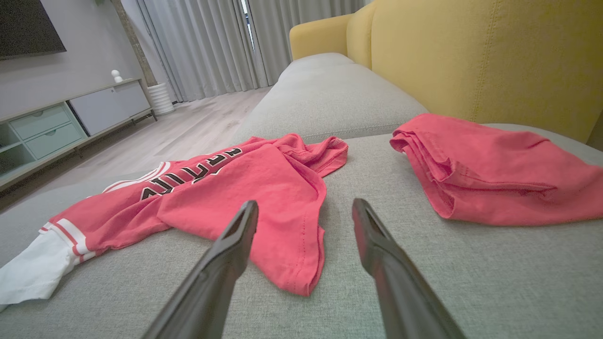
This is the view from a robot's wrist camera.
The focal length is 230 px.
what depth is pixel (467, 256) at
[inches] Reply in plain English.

Relative to the camera, pixel (467, 256) sits at a depth of 6.9 inches.

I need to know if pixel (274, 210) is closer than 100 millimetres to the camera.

No.

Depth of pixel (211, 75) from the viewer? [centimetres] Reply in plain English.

Pixel (211, 75) sits 342.0 centimetres from the camera.

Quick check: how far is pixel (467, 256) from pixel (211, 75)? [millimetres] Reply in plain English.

The 3D distance between pixel (467, 256) and pixel (211, 75) comes to 3966 millimetres.

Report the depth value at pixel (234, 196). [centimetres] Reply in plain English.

Looking through the camera, pixel (234, 196) is about 26.4 centimetres away.

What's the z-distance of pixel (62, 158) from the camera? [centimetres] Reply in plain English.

The z-distance from the camera to pixel (62, 158) is 204.1 centimetres.

